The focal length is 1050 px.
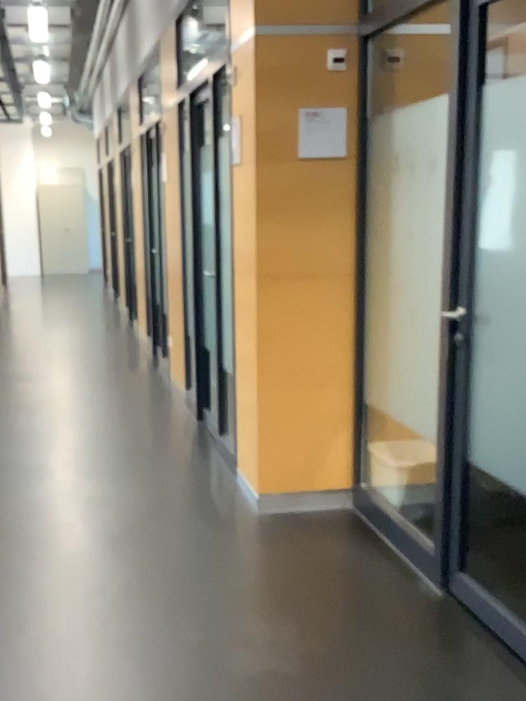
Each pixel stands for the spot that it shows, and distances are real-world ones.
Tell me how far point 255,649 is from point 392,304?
1.93m

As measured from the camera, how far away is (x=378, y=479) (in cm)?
498

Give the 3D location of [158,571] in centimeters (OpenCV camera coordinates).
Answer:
(-41, 87, 406)

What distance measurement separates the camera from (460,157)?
3596 mm

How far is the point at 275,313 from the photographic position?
4.73m

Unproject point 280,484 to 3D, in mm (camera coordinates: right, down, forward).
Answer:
(82, 628, 4922)

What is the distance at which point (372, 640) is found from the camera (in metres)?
3.41

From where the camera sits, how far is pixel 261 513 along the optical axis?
190 inches

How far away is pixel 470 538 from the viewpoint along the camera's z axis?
162 inches

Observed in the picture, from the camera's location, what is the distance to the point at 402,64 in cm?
434

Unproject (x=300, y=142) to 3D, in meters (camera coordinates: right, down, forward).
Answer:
(0.15, -0.89, 4.65)

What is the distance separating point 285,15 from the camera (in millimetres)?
4570

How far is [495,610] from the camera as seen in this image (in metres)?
3.43
